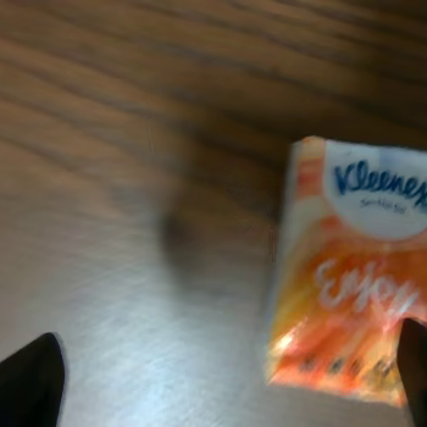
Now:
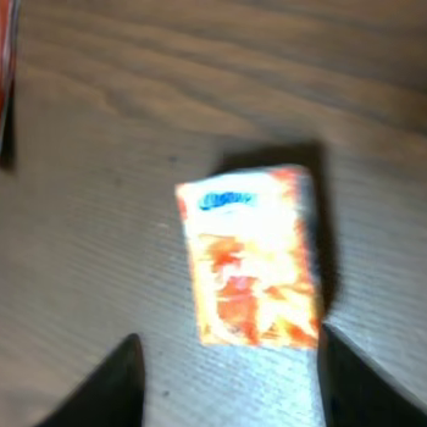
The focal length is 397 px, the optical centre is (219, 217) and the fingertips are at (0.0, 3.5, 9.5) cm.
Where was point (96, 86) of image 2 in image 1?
[88, 174]
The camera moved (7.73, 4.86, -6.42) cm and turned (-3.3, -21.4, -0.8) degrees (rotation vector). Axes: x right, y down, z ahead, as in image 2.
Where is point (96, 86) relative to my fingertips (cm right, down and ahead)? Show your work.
Same point in image 1: (88, 174)
Lens distortion: small
With the camera's turn undone = (88, 174) rotated by (3.3, 21.4, 0.8) degrees = (241, 152)
Parallax in x = 241 - 96 = 145 px
Pixels from centre = 241 - 219 = 22 px
Depth = (focal length · move right - pixels from centre · move ahead) / parallax = (397 · 7.73 - 22 · (-6.42)) / 145 = (3068.81 - (-141.24)) / 145 = 3210.05 / 145 = 22.1 cm
Right of the camera = (x - centre x) · depth / focal length = (96 - 219) · 22.1 / 397 = -6.8 cm
Down from the camera = (y - centre y) · depth / focal length = (86 - 217) · 22.1 / 397 = -7.3 cm
From the fingertips = (right, down, depth) - fingertips = (-6.8, -7.3, 22.1) - (0.0, 3.5, 9.5) = (-6.8, -10.8, 12.6) cm
Is that point where the fingertips would close? no
